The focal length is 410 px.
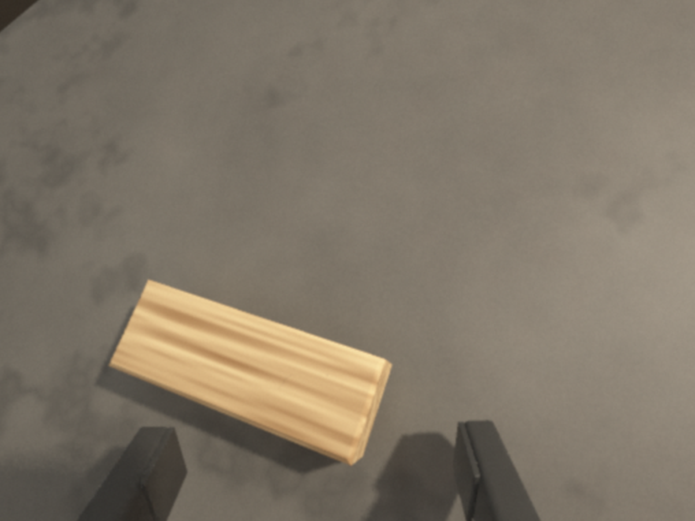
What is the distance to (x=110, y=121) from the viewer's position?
0.157 m

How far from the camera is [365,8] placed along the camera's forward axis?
0.489 ft

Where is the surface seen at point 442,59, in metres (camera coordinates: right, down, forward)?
(0.031, -0.065, 0.136)

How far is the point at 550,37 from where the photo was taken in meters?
0.130

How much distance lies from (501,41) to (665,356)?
0.104 m

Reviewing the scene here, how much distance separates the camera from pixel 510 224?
114 millimetres

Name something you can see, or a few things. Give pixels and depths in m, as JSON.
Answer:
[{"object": "block", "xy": [255, 369], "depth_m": 0.097}]

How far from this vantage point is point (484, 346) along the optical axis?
0.105m

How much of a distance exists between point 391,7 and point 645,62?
0.268 ft

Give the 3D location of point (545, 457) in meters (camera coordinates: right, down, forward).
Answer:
(0.047, 0.047, 0.094)

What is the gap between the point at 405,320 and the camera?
0.365 ft

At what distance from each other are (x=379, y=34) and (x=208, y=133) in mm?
67

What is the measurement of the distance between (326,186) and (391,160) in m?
0.022

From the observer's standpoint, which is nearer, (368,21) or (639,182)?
(639,182)

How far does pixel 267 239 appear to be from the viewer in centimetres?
12.8

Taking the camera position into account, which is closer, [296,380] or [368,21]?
[296,380]

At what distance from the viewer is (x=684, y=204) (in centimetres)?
10.6
